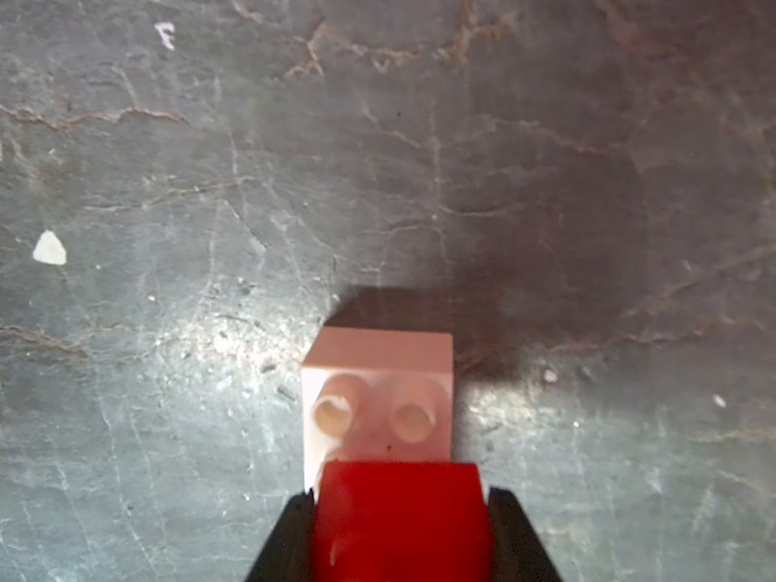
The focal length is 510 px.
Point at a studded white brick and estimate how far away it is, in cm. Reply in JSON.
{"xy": [380, 392], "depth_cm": 10.4}
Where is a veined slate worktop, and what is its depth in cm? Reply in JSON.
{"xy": [614, 30], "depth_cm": 10.2}
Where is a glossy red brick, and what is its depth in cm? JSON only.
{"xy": [399, 555], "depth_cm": 8.6}
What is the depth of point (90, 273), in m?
0.13
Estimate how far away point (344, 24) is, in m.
0.11
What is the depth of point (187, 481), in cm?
14.0
